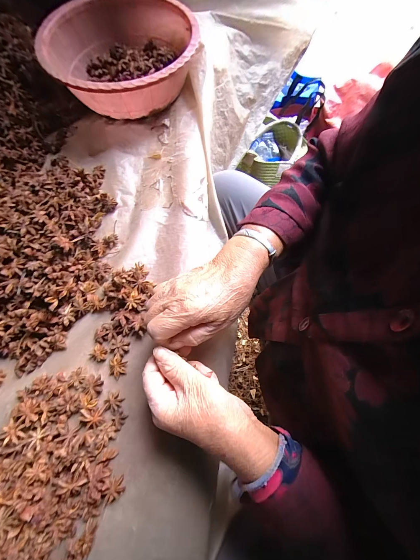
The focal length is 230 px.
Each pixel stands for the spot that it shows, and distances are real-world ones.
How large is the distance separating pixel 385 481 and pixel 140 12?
768 mm

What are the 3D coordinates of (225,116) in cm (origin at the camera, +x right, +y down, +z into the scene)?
(3.4, -37.0, 52.4)

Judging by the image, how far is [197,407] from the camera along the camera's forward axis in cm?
21.0

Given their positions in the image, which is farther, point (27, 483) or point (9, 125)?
point (9, 125)

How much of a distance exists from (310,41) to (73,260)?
737 millimetres

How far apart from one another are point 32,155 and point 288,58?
63.8 centimetres

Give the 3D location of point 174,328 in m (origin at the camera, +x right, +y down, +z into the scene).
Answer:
(-0.035, 0.047, 0.227)

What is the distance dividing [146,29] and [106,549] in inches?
32.82

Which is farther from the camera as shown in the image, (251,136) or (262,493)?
(251,136)

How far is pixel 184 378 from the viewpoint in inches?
8.88

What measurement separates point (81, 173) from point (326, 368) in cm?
45.6

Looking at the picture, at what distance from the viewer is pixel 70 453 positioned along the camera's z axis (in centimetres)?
26.2

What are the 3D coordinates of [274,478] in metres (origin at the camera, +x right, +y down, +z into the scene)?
(0.052, 0.162, 0.193)

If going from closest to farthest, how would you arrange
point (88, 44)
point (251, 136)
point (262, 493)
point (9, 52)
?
point (262, 493), point (9, 52), point (88, 44), point (251, 136)

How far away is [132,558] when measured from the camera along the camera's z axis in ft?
0.81

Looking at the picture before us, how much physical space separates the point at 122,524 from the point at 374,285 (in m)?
0.36

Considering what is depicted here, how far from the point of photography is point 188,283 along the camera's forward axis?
0.24 m

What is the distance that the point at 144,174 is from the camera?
1.369ft

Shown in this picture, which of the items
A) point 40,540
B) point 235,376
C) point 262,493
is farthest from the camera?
point 235,376

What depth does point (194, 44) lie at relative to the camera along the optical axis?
383 mm

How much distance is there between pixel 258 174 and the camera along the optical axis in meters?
0.72

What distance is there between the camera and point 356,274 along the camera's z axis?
0.22 meters

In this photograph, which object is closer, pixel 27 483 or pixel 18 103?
pixel 27 483
